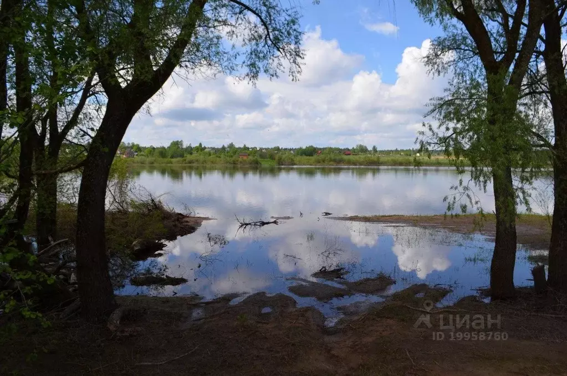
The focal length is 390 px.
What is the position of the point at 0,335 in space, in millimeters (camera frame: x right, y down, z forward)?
(-3552, 1849, 4855)

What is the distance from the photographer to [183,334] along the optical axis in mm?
6281

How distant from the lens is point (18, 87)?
4879mm

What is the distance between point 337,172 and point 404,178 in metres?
15.9

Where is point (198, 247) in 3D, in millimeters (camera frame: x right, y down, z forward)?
(-3510, 2466, 15992)

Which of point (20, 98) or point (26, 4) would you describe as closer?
point (26, 4)

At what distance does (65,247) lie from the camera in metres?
10.5

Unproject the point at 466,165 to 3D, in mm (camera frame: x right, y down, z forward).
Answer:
(3425, -420, 7234)

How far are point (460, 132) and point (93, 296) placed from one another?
6779mm

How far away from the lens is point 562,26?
8.62 metres

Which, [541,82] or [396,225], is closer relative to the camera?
[541,82]

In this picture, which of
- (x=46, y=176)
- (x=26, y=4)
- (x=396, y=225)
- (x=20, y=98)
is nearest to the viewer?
(x=26, y=4)

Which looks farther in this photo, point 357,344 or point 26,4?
point 357,344

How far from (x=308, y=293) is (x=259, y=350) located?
3978mm

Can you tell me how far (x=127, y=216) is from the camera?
53.6 ft

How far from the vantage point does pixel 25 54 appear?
3471 millimetres

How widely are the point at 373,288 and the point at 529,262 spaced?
6423mm

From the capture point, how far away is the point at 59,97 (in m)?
3.15

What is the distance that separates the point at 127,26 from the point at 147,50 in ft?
1.37

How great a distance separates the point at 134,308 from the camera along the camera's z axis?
6.82 meters

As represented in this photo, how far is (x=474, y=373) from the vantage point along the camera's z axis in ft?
15.5

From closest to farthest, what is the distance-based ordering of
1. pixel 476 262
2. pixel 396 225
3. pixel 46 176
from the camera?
1. pixel 46 176
2. pixel 476 262
3. pixel 396 225

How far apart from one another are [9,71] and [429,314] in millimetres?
7828
